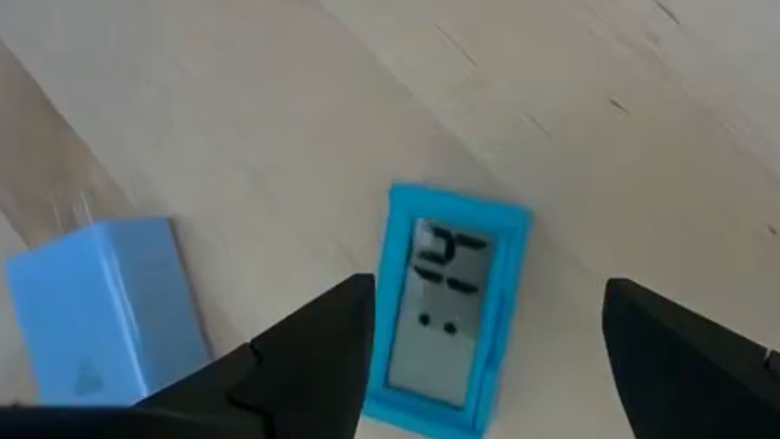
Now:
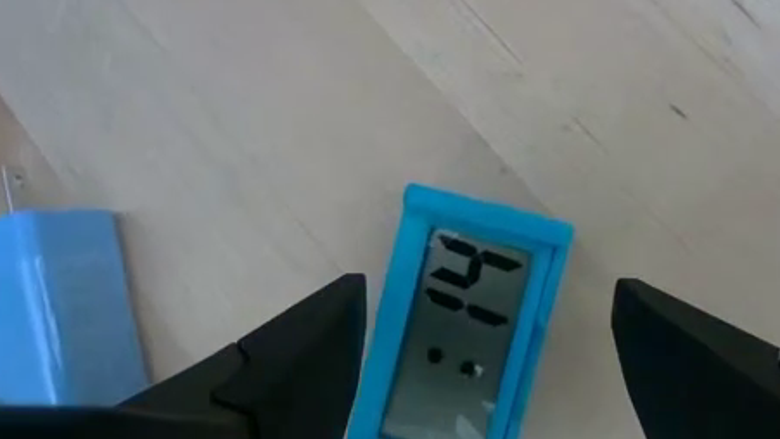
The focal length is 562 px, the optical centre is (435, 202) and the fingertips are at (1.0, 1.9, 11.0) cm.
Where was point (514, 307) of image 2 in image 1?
[483, 278]
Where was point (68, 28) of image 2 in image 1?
[117, 63]
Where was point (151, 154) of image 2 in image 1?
[192, 166]
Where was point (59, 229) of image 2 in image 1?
[128, 234]
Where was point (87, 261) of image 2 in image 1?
[151, 259]
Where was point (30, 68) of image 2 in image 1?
[92, 102]
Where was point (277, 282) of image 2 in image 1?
[300, 265]
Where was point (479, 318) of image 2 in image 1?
[456, 288]
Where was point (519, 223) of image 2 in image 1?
[484, 211]
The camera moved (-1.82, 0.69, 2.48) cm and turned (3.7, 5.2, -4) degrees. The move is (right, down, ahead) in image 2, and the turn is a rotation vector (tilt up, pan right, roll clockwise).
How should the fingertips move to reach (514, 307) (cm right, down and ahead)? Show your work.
Match in image 1: (483, 278)
Lens distortion: small
Without the rotation = (483, 278) rotated by (-3.7, -5.2, 4) degrees = (425, 316)
Shift in x = 425 - 514 = -89 px
Pixels from centre = 425 - 435 = -10 px
Depth = (focal length * move right - pixels from centre * move ahead) / shift = (562 * (-1.82) - (-10) * 2.48) / (-89) = (-1022.84 - (-24.8)) / (-89) = -998.04 / (-89) = 11.2 cm
Right of the camera = (x - centre x) * depth / focal length = (514 - 435) * 11.2 / 562 = 1.6 cm
Down from the camera = (y - centre y) * depth / focal length = (307 - 202) * 11.2 / 562 = 2.1 cm
Offset = (right, down, depth) - fingertips = (1.6, 2.1, 11.2) - (1.0, 1.9, 11.0) = (0.6, 0.2, 0.2) cm
Between the fingers? yes
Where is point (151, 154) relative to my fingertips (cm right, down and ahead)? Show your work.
Match in image 1: (192, 166)
Lens distortion: small
Without the rotation = (192, 166) rotated by (-3.7, -5.2, 4) degrees = (132, 182)
Shift in y = 182 - 154 = 28 px
Pixels from centre = 182 - 202 = -20 px
Depth = (focal length * move down - pixels from centre * move ahead) / shift = (562 * 0.69 - (-20) * 2.48) / 28 = (387.78 - (-49.6)) / 28 = 437.38 / 28 = 15.6 cm
Right of the camera = (x - centre x) * depth / focal length = (151 - 435) * 15.6 / 562 = -7.9 cm
Down from the camera = (y - centre y) * depth / focal length = (154 - 202) * 15.6 / 562 = -1.3 cm
Offset = (right, down, depth) - fingertips = (-7.9, -1.3, 15.6) - (1.0, 1.9, 11.0) = (-8.9, -3.2, 4.6) cm
Between the fingers? no
